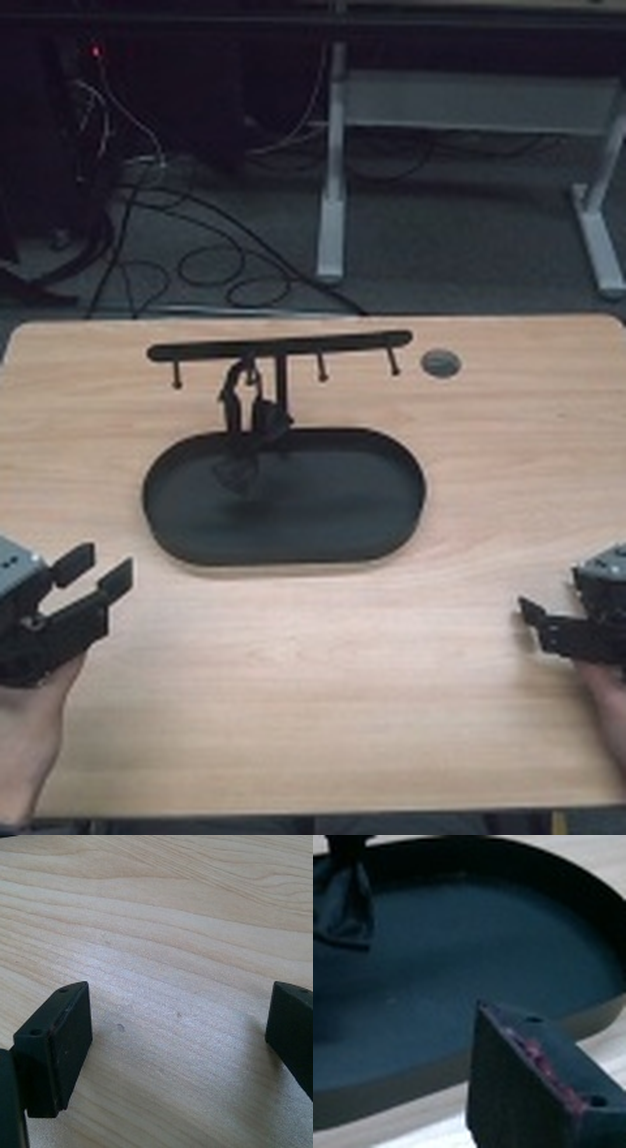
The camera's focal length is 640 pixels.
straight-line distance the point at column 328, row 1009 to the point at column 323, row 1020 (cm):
1
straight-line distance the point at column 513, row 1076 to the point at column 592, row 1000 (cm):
30
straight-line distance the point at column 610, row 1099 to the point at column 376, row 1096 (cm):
19
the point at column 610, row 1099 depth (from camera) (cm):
8
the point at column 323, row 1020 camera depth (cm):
30
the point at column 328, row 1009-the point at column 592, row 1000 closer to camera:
point at column 328, row 1009
